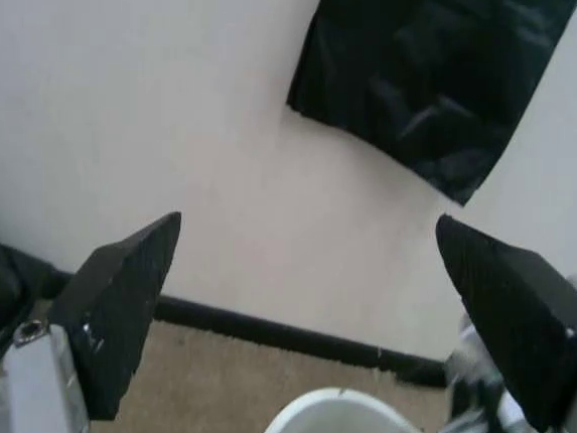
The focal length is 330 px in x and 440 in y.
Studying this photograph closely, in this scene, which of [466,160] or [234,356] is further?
[234,356]

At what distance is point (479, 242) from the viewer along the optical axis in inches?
4.05

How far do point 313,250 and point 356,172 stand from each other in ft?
0.457

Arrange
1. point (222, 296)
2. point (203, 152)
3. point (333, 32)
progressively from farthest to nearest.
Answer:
point (222, 296) > point (203, 152) > point (333, 32)

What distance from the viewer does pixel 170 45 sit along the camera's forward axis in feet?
1.440

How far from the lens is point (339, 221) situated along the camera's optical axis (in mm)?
597

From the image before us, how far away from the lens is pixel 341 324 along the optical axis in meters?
0.720

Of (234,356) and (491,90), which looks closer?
(491,90)

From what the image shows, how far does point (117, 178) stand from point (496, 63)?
1.828ft

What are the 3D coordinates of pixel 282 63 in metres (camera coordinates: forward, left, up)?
(0.466, 0.008, 0.161)

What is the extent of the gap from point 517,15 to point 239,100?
365 mm

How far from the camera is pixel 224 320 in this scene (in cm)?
67.5

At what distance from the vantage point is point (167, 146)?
19.70 inches

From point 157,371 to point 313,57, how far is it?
1.591 feet

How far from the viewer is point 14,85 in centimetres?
43.7

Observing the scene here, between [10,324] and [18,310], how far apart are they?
0.061ft

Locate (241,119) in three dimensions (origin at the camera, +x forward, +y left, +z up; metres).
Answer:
(0.495, 0.071, 0.109)

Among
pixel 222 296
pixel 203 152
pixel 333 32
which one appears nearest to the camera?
pixel 333 32

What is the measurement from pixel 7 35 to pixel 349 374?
751 mm

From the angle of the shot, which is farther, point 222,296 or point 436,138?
point 222,296

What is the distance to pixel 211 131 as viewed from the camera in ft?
1.636

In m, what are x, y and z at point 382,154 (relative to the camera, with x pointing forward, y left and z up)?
(0.548, -0.156, 0.076)

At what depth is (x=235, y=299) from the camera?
0.656 m
